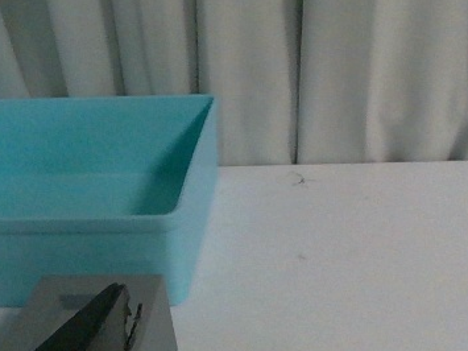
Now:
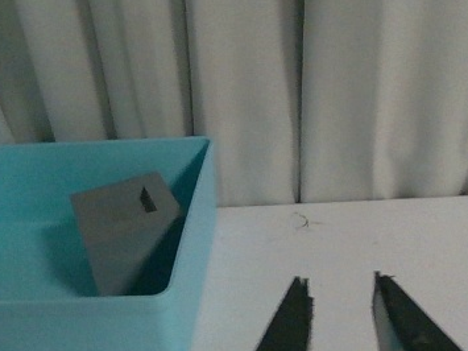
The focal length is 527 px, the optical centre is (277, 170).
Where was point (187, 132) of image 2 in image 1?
[193, 92]
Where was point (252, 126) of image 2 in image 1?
[254, 86]
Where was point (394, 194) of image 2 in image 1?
[386, 157]
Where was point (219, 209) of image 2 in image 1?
[220, 167]
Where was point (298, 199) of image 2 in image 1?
[295, 160]
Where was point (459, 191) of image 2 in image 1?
[447, 156]
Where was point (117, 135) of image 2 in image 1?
[128, 94]
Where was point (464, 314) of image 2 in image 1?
[446, 259]
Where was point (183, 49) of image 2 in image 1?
[192, 11]
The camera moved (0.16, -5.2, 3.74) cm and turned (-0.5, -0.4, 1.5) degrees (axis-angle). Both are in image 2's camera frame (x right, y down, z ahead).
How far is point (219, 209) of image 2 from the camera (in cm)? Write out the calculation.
Same point in image 1: (220, 167)
Lens distortion: small
Corrected for the turn = (220, 167) rotated by (0.5, 0.4, -1.5) degrees = (224, 164)
Disparity in y = 164 - 209 = -45 px
Pixels from centre = 164 - 170 = -6 px
Depth = (focal length × move down - pixels from centre × move ahead) / disparity = (527 × (-5.2) - (-6) × 3.74) / (-45) = (-2740.4 - (-22.44)) / (-45) = -2717.96 / (-45) = 60.4 cm
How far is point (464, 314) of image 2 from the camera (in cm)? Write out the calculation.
Same point in image 1: (446, 259)
Lens distortion: small
Corrected for the turn = (446, 259) rotated by (0.5, 0.4, -1.5) degrees = (452, 250)
Disparity in y = 250 - 314 = -64 px
Pixels from centre = 250 - 170 = 80 px
Depth = (focal length × move down - pixels from centre × move ahead) / disparity = (527 × (-5.2) - 80 × 3.74) / (-64) = (-2740.4 - 299.2) / (-64) = -3039.6 / (-64) = 47.5 cm
